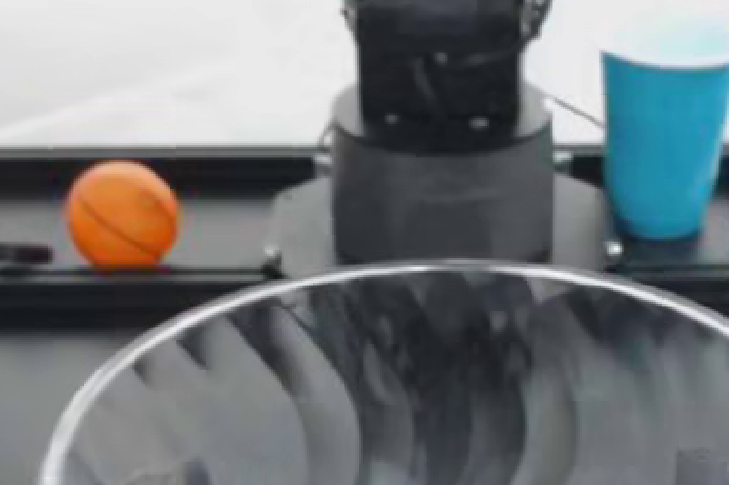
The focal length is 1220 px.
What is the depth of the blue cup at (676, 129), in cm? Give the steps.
True span ≈ 12.8 cm
Endpoints: (676, 23), (676, 237)
Apparent span = 237 - 23 = 214 px
Depth = focal length * true span / apparent span = 1220 * 12.8 / 214 = 73.0 cm
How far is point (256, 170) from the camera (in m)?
0.804
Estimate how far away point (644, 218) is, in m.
0.740
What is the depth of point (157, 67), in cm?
92.1
